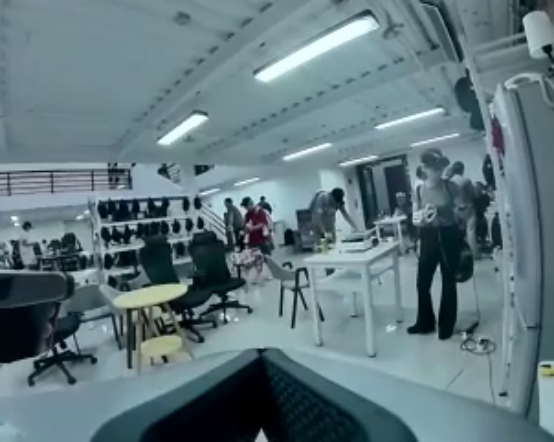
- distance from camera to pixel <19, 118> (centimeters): 265.0
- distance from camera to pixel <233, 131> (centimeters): 485.6
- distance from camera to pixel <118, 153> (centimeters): 427.4
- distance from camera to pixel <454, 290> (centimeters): 206.0
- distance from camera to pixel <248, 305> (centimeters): 378.7
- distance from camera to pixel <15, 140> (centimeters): 318.5
